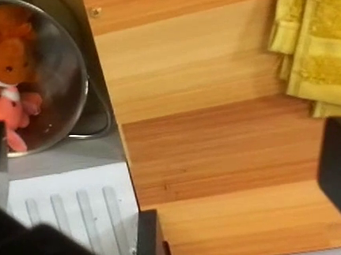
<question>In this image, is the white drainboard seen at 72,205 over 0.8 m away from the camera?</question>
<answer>No</answer>
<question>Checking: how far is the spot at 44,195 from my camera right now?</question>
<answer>About 0.395 m</answer>
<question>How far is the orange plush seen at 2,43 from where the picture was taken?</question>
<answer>About 0.410 m</answer>
